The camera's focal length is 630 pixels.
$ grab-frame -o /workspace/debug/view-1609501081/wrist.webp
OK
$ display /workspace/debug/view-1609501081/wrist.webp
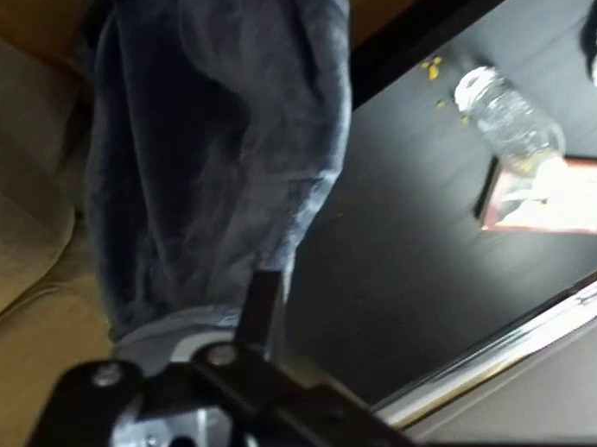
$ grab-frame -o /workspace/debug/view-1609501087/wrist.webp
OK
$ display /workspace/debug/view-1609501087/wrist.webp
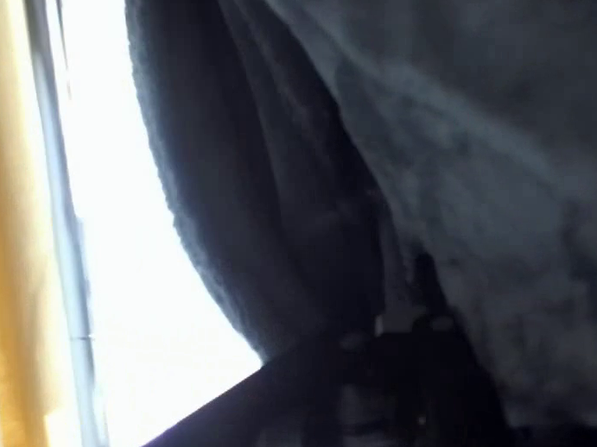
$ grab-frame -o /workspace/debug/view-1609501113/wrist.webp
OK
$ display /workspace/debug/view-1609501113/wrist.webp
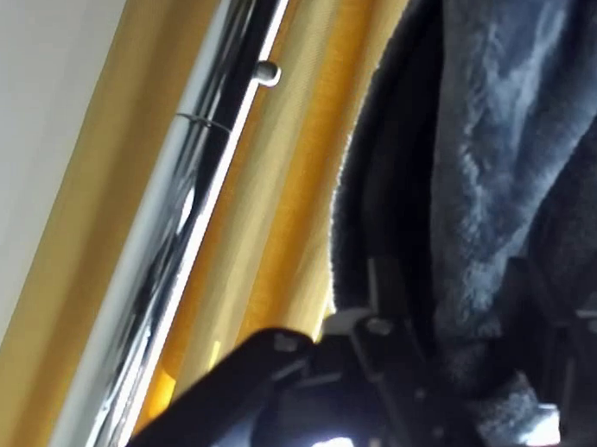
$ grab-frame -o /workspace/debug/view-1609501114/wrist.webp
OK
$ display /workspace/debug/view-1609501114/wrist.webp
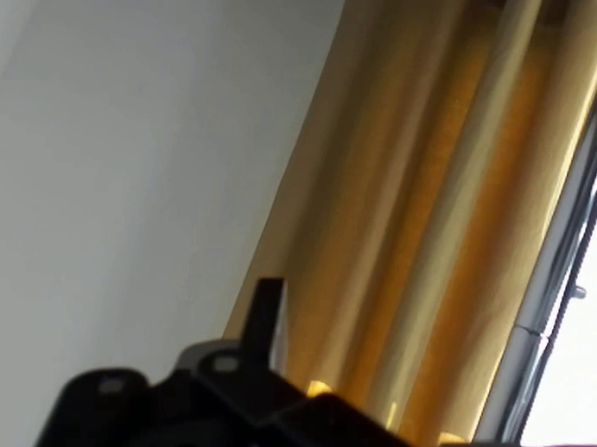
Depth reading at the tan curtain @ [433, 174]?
42.5 in
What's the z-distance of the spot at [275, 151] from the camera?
53.4 in
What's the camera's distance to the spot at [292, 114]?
53.6 in
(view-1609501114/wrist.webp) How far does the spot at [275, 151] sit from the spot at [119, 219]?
14.3 in
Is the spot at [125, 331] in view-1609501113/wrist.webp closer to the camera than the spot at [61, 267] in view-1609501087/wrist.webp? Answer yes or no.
yes
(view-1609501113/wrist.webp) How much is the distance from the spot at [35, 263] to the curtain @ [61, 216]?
3.2 in
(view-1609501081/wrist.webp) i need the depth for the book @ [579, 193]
32.1 in
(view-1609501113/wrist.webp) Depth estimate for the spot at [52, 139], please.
48.2 in
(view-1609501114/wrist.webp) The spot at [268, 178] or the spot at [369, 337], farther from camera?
the spot at [268, 178]
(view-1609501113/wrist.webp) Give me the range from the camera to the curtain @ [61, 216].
40.3 in
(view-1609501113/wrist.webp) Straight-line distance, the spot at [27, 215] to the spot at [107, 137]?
11.0 in
